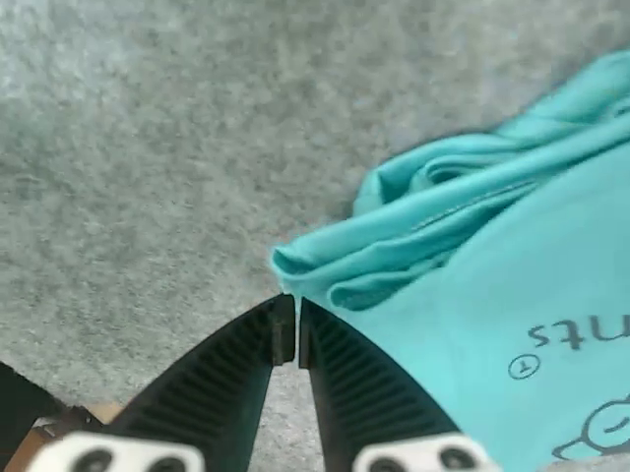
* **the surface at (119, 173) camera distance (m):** 0.146
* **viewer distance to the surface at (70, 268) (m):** 0.170
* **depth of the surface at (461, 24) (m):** 0.114
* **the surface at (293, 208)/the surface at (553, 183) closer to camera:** surface at (553, 183)
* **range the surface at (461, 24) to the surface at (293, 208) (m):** 0.074
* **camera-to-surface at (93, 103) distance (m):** 0.133
